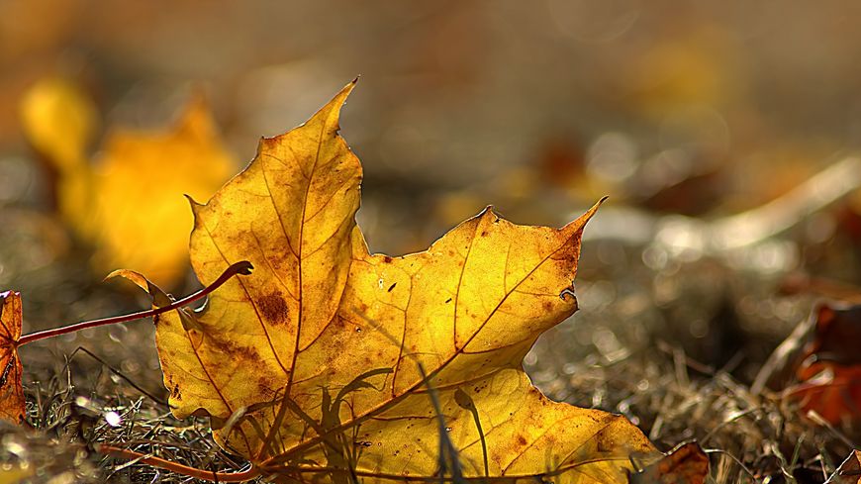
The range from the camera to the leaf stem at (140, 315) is 13 inches.
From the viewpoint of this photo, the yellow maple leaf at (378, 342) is 14 inches away.
